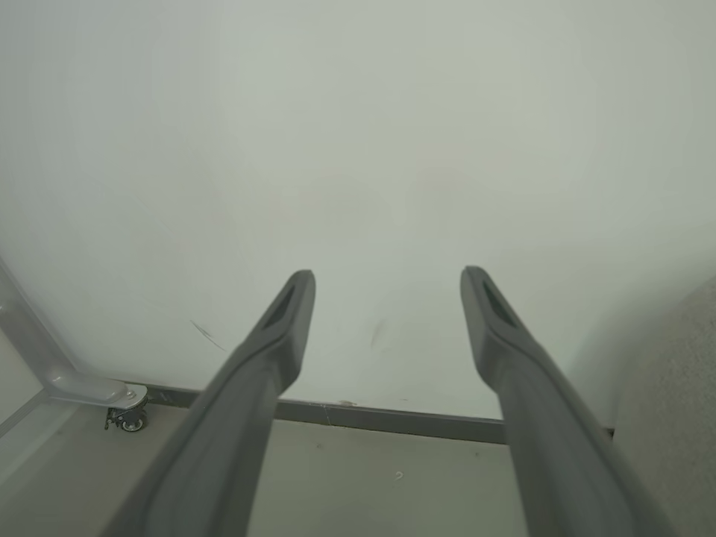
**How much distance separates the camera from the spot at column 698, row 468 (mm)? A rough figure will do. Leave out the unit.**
208

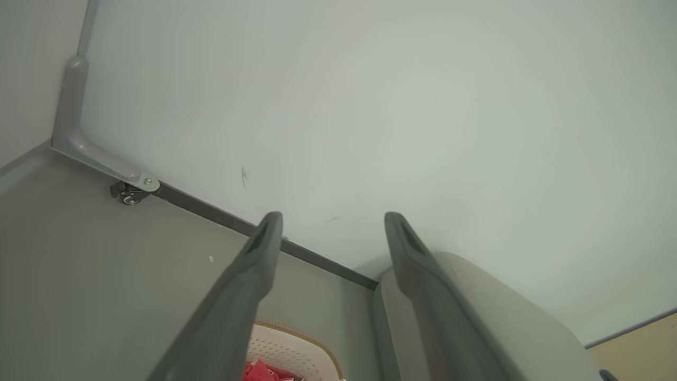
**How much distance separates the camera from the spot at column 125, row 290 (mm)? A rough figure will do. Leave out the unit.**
454

